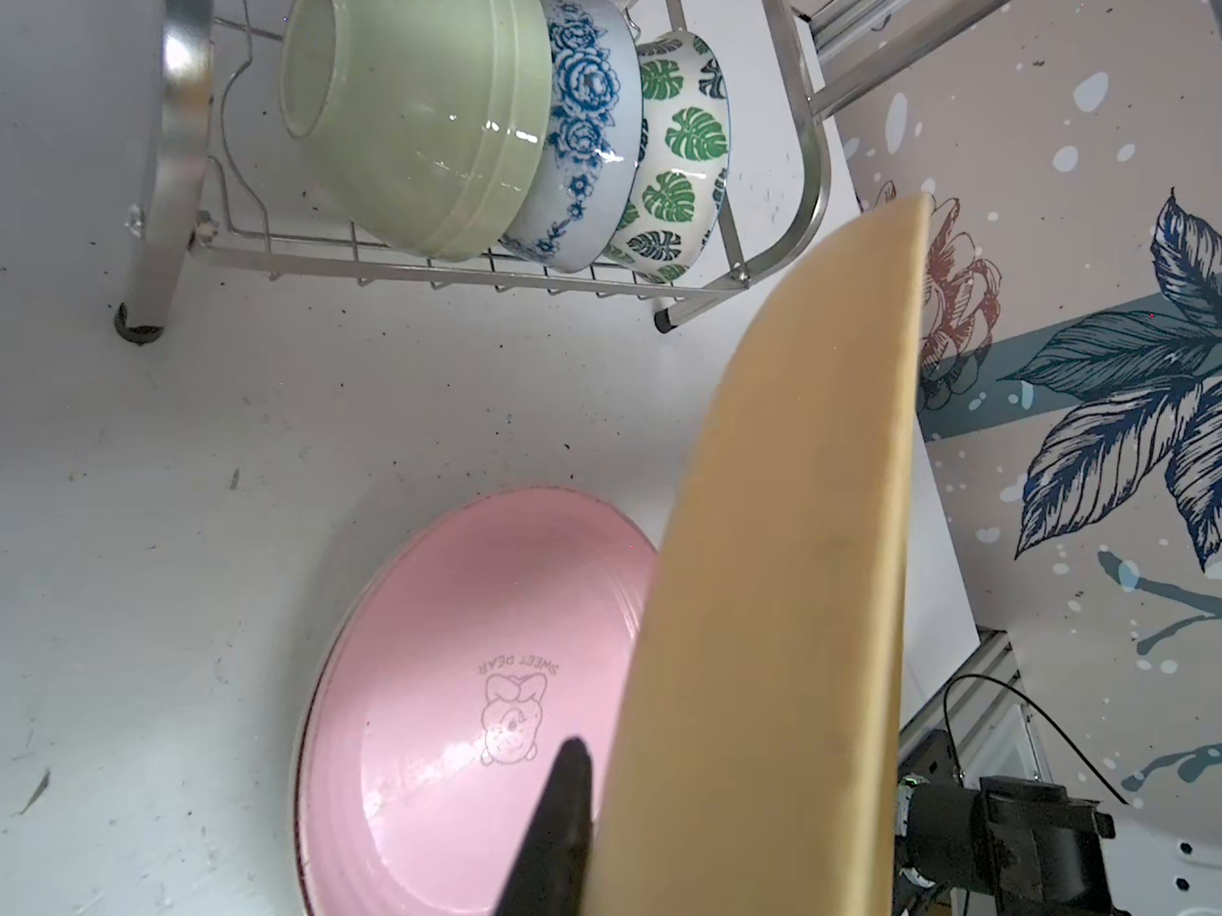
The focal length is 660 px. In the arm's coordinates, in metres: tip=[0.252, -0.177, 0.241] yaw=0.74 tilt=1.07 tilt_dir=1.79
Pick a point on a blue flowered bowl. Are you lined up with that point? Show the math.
Blue flowered bowl: at (586, 116)
Where the gripper would land if it went straight down: (225, 720)
Gap right in the image ≈ 0.051 m
Gap up in the image ≈ 0.204 m
Image right, in the arm's axes = (cos(yaw), sin(yaw)) = (cos(0.74), sin(0.74)) = (0.738, 0.674)
Image up, in the arm's axes = (-sin(yaw), cos(yaw)) = (-0.674, 0.738)
Move = gap right × image right + gap up × image up = 0.051 × (0.738, 0.674) + 0.204 × (-0.674, 0.738) = (-0.100, 0.185) m
Goal = tip + move = (0.252, -0.177) + (-0.100, 0.185) = (0.152, 0.008) m
Distance to move = √((-0.100)² + 0.185²) = 0.210 m
Lined up (within 0.02 m)? 0.210 ≥ 0.02, so no
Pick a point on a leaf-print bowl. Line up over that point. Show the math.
Leaf-print bowl: at (678, 147)
Where the gripper would land if it went straight down: (225, 720)
Gap right in the image ≈ 0.104 m
Gap up in the image ≈ 0.222 m
Image right, in the arm's axes = (cos(yaw), sin(yaw)) = (cos(0.74), sin(0.74)) = (0.738, 0.674)
Image up, in the arm's axes = (-sin(yaw), cos(yaw)) = (-0.674, 0.738)
Move = gap right × image right + gap up × image up = 0.104 × (0.738, 0.674) + 0.222 × (-0.674, 0.738) = (-0.073, 0.234) m
Goal = tip + move = (0.252, -0.177) + (-0.073, 0.234) = (0.179, 0.057) m
Distance to move = √((-0.073)² + 0.234²) = 0.245 m
Lined up already (within 0.02 m)? 0.245 ≥ 0.02, so no
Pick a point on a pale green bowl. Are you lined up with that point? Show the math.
Pale green bowl: at (416, 97)
Where the gripper would land if it went straight down: (225, 720)
Gap right in the image ≈ -0.011 m (as if seen from straight overhead; perspective puts the point's pixel right of the landing spot)
Gap up in the image ≈ 0.181 m
Image right, in the arm's axes = (cos(yaw), sin(yaw)) = (cos(0.74), sin(0.74)) = (0.738, 0.674)
Image up, in the arm's axes = (-sin(yaw), cos(yaw)) = (-0.674, 0.738)
Move = gap right × image right + gap up × image up = -0.011 × (0.738, 0.674) + 0.181 × (-0.674, 0.738) = (-0.130, 0.126) m
Goal = tip + move = (0.252, -0.177) + (-0.130, 0.126) = (0.122, -0.051) m
Distance to move = √((-0.130)² + 0.126²) = 0.181 m
Lined up (within 0.02 m)? 0.181 ≥ 0.02, so no
